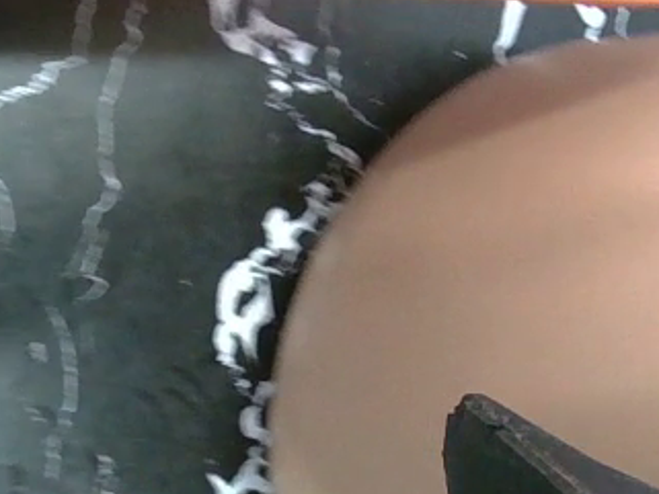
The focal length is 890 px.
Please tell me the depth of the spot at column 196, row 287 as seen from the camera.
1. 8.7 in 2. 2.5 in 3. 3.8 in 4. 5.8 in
1

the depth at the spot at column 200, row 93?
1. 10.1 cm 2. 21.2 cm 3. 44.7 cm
2

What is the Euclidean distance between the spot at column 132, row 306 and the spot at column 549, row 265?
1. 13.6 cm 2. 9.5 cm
2

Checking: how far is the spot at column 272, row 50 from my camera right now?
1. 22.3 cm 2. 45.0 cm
1

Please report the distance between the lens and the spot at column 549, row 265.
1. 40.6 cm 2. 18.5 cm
2

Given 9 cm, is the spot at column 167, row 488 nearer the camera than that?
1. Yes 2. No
2

